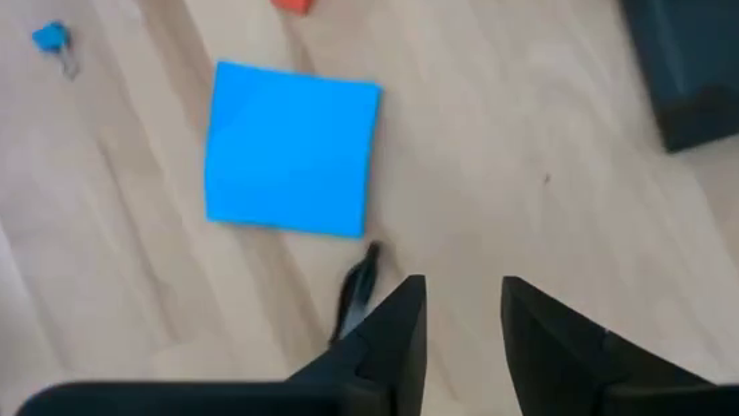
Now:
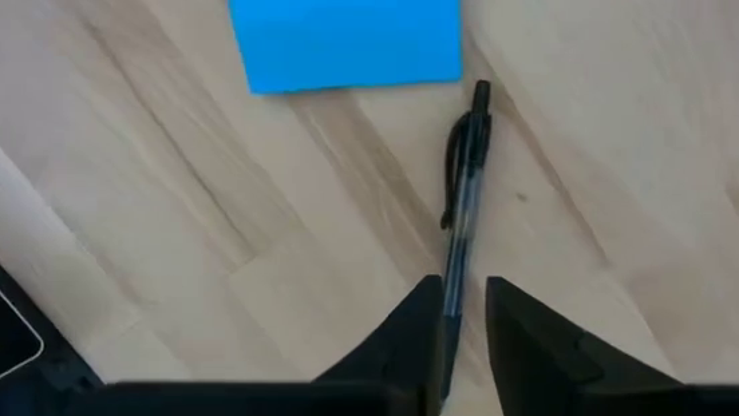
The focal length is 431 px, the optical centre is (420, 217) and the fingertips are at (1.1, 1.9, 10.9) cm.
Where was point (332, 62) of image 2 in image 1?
[271, 209]
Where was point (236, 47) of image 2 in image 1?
[203, 186]
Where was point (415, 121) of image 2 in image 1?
[324, 258]
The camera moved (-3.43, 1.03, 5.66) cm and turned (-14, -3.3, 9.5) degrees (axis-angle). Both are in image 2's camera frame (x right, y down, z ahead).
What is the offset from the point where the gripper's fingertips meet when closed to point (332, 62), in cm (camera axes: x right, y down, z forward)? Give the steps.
Match in image 1: (271, 209)
Lens distortion: small
Corrected for the turn = (271, 209) rotated by (14, 3.3, -9.5) degrees = (286, 126)
Disparity in y = 126 − 62 = 64 px
Pixels from centre = 126 − 217 = -91 px
Depth = (focal length × move down − pixels from centre × move ahead) ÷ disparity = (431 × 1.03 − (-91) × 5.66) ÷ 64 = (443.93 − (-515.06)) ÷ 64 = 958.99 ÷ 64 = 15.0 cm
Right of the camera = (x − centre x) × depth ÷ focal length = (332 − 420) × 15.0 ÷ 431 = -3.1 cm
Down from the camera = (y − centre y) × depth ÷ focal length = (62 − 217) × 15.0 ÷ 431 = -5.4 cm
From the fingertips = (right, down, depth) − fingertips = (-3.1, -5.4, 15.0) − (1.1, 1.9, 10.9) = (-4.2, -7.3, 4.1) cm
Between the fingers? no
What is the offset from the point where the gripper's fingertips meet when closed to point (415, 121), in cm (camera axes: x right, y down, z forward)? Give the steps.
Match in image 1: (324, 258)
Lens distortion: small
Corrected for the turn = (324, 258) rotated by (14, 3.3, -9.5) degrees = (349, 166)
Disparity in x = 349 − 415 = -66 px
Pixels from centre = 349 − 420 = -71 px
Depth = (focal length × move right − pixels from centre × move ahead) ÷ disparity = (431 × (-3.43) − (-71) × 5.66) ÷ (-66) = (-1478.33 − (-401.86)) ÷ (-66) = -1076.47 ÷ (-66) = 16.3 cm
Right of the camera = (x − centre x) × depth ÷ focal length = (415 − 420) × 16.3 ÷ 431 = -0.2 cm
Down from the camera = (y − centre y) × depth ÷ focal length = (121 − 217) × 16.3 ÷ 431 = -3.6 cm
From the fingertips = (right, down, depth) − fingertips = (-0.2, -3.6, 16.3) − (1.1, 1.9, 10.9) = (-1.3, -5.5, 5.4) cm
Between the fingers? no
